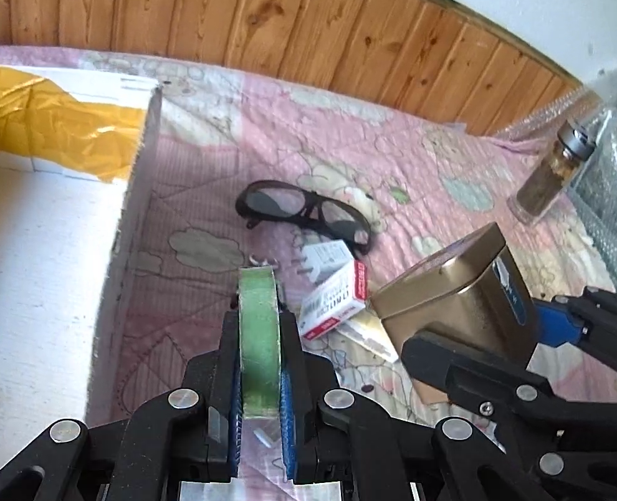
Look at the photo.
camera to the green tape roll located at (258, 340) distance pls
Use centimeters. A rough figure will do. About 10 centimeters
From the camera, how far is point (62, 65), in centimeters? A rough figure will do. About 41 centimeters
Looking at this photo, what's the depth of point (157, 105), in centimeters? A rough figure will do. About 26 centimeters
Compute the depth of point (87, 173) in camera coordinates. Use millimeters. About 314 millimeters
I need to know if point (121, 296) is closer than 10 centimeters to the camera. No
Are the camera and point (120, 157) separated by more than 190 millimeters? Yes
